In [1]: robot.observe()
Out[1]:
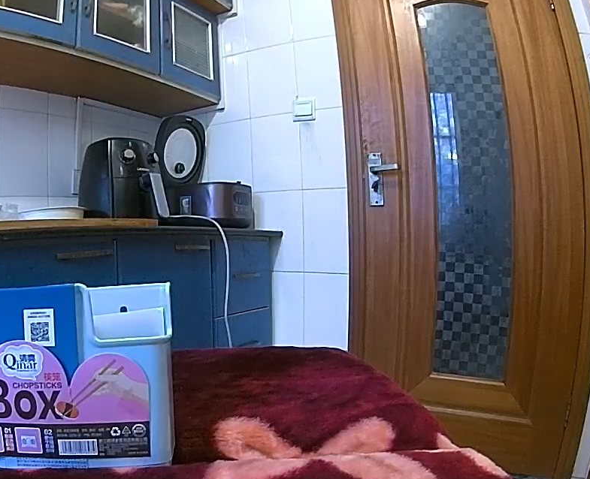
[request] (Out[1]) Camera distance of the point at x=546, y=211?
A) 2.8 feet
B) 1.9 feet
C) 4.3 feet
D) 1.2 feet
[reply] C
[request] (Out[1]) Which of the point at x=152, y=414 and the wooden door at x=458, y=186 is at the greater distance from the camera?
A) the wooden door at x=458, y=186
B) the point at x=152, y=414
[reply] A
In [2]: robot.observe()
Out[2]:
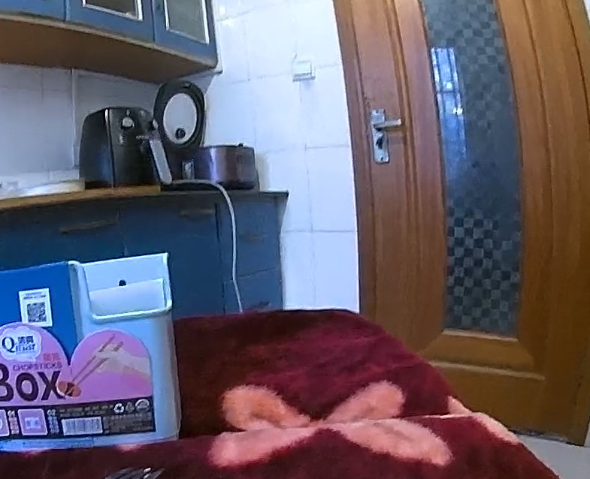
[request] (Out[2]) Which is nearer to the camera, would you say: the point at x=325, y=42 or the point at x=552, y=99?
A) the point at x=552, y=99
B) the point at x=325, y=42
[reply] A
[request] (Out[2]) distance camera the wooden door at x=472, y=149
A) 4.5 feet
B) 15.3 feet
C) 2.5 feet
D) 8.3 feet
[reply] A
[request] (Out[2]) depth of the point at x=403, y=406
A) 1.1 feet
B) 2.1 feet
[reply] A
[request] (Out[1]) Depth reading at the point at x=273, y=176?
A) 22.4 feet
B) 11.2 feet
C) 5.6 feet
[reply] C
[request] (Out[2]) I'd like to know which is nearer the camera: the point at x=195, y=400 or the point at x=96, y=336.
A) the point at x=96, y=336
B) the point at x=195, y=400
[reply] A
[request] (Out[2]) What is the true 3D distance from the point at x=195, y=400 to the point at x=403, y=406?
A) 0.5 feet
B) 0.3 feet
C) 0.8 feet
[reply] A
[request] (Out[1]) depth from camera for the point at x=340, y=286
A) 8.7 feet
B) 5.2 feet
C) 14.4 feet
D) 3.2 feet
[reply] B
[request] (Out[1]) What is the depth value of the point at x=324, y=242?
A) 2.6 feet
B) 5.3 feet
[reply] B
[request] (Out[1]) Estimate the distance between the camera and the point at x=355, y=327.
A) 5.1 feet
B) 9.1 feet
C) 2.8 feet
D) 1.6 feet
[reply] A
